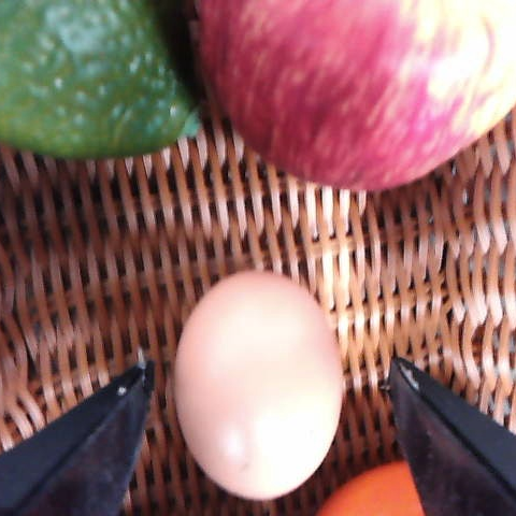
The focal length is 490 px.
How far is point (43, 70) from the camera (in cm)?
8.9
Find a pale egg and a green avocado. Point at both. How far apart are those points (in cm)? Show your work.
Pale egg: at (258, 375), depth ≈ 11.0 cm
Green avocado: at (55, 77), depth ≈ 9.0 cm
Offset in the image plane ≈ 7.0 cm
Depth offset = 11.0 - 9.0 = 2.0 cm
Total distance = √(offset in the image plane² + depth offset²) = √(7.0² + 2.0²) = 7.3 cm
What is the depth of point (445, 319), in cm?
15.7
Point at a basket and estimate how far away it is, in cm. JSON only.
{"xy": [60, 268], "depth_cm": 14.0}
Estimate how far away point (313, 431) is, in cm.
11.6
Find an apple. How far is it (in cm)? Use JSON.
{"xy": [354, 94], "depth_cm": 7.7}
